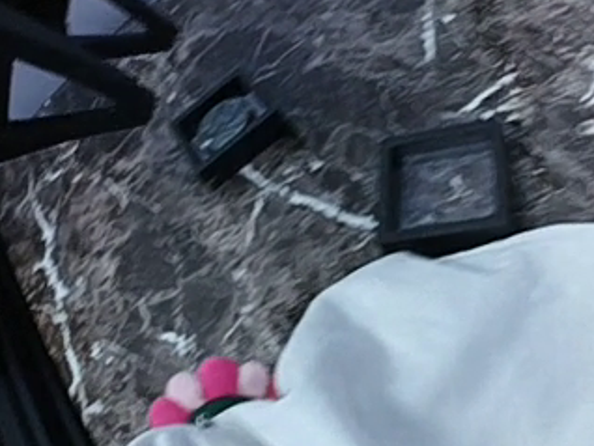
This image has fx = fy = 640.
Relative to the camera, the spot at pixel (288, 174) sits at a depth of 403 millimeters.
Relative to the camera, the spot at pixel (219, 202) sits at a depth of 419 millimeters.
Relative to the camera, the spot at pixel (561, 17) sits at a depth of 369 millimeters.
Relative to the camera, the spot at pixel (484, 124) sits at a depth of 328 millimeters.
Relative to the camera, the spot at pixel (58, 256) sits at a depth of 477 millimeters.
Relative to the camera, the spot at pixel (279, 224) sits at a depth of 384 millimeters.
